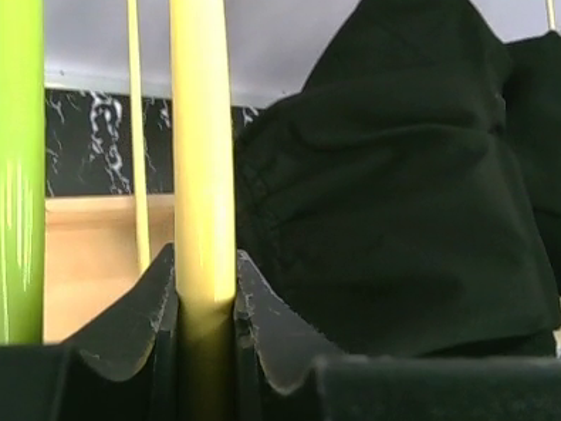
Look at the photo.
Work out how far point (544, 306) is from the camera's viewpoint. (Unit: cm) 32.1
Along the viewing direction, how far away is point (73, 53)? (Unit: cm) 65.3
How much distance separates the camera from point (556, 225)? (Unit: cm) 37.0
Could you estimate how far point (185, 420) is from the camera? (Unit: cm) 10.0
